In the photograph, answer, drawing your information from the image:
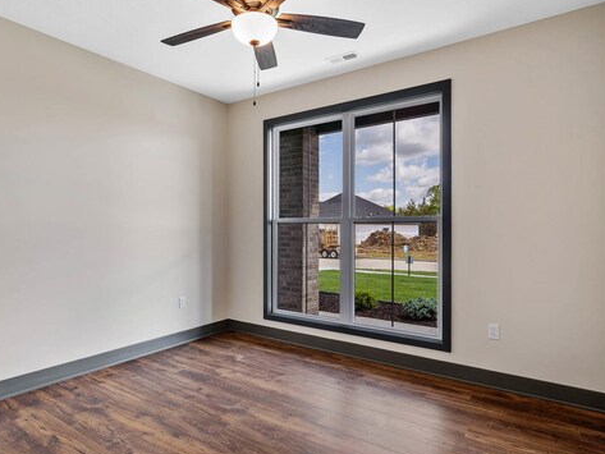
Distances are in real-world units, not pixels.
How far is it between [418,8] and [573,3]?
998 millimetres

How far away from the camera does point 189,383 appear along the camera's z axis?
307 cm

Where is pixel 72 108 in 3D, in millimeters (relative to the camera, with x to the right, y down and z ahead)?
(-1889, -973, 3143)

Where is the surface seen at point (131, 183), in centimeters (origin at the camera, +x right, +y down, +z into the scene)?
(-160, -40, 361)

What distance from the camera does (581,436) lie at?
2435 millimetres

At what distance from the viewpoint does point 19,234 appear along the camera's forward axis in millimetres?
2775

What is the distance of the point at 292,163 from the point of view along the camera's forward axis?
4521 millimetres

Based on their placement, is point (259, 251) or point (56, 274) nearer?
point (56, 274)

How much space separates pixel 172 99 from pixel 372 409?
3.41 metres

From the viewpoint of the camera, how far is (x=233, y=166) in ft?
15.5

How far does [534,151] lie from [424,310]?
1.53 meters

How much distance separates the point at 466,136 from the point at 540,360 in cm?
174

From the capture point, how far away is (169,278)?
13.1 feet

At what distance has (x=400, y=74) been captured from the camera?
11.9 feet

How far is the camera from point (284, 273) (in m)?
4.52

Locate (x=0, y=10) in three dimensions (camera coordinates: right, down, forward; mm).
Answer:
(-2084, -1490, 2618)

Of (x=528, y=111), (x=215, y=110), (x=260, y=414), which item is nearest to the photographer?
(x=260, y=414)

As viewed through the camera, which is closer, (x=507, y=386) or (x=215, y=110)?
(x=507, y=386)

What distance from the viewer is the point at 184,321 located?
13.6 feet

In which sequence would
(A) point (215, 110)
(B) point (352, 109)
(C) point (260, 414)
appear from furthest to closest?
1. (A) point (215, 110)
2. (B) point (352, 109)
3. (C) point (260, 414)

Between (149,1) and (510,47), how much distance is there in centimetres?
261

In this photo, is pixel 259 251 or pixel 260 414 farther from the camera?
pixel 259 251

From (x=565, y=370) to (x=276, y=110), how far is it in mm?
3437
